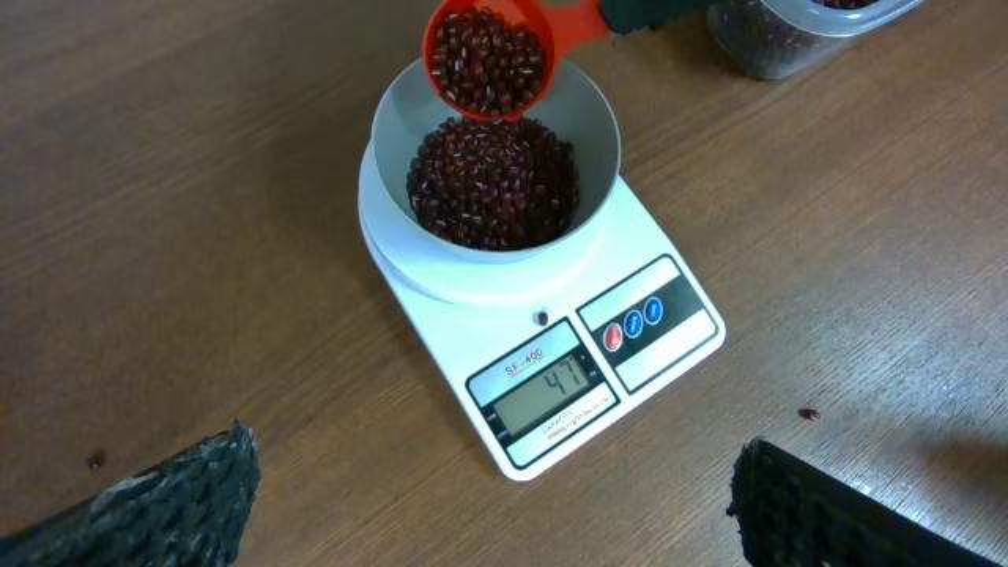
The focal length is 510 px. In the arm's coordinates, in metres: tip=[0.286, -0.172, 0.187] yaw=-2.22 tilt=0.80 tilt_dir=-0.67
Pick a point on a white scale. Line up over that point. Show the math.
White scale: at (547, 380)
Where the gripper would land: (490, 466)
Gap right in the image ≈ 0.030 m
Gap up in the image ≈ 0.045 m
Image right, in the arm's axes = (cos(yaw), sin(yaw)) = (cos(-2.22), sin(-2.22)) = (-0.605, -0.797)
Image up, in the arm's axes = (-sin(yaw), cos(yaw)) = (0.797, -0.605)
Move = gap right × image right + gap up × image up = 0.030 × (-0.605, -0.797) + 0.045 × (0.797, -0.605) = (0.018, -0.051) m
Goal = tip + move = (0.286, -0.172) + (0.018, -0.051) = (0.304, -0.223) m
Length of the move = √(0.018² + (-0.051)²) = 0.054 m
Lined up before moving (within 0.02 m)? 0.054 ≥ 0.02, so no
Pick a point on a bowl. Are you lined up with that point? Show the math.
Bowl: at (572, 111)
Where the gripper would land: (490, 466)
Gap right in the image ≈ 0.039 m
Gap up in the image ≈ 0.180 m
Image right, in the arm's axes = (cos(yaw), sin(yaw)) = (cos(-2.22), sin(-2.22)) = (-0.605, -0.797)
Image up, in the arm's axes = (-sin(yaw), cos(yaw)) = (0.797, -0.605)
Move = gap right × image right + gap up × image up = 0.039 × (-0.605, -0.797) + 0.180 × (0.797, -0.605) = (0.120, -0.140) m
Goal = tip + move = (0.286, -0.172) + (0.120, -0.140) = (0.406, -0.312) m
Length of the move = √(0.120² + (-0.140)²) = 0.184 m
Lined up (within 0.02 m)? 0.184 ≥ 0.02, so no
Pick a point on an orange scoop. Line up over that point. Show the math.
Orange scoop: at (564, 25)
Where the gripper would land: (490, 466)
Gap right in the image ≈ 0.026 m
Gap up in the image ≈ 0.173 m
Image right, in the arm's axes = (cos(yaw), sin(yaw)) = (cos(-2.22), sin(-2.22)) = (-0.605, -0.797)
Image up, in the arm's axes = (-sin(yaw), cos(yaw)) = (0.797, -0.605)
Move = gap right × image right + gap up × image up = 0.026 × (-0.605, -0.797) + 0.173 × (0.797, -0.605) = (0.122, -0.125) m
Goal = tip + move = (0.286, -0.172) + (0.122, -0.125) = (0.408, -0.297) m
Length of the move = √(0.122² + (-0.125)²) = 0.175 m
Lined up before moving (within 0.02 m)? 0.175 ≥ 0.02, so no
